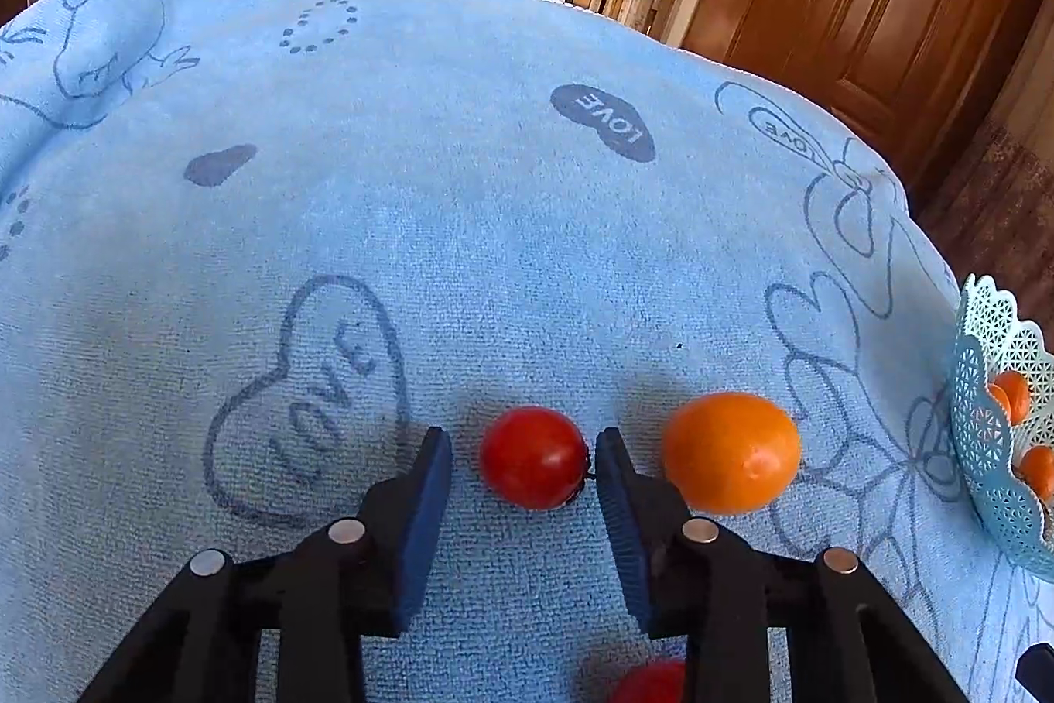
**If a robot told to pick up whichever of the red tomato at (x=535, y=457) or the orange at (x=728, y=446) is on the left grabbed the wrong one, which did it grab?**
the orange

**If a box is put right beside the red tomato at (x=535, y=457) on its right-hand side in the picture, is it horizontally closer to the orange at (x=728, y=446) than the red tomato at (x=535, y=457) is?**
yes

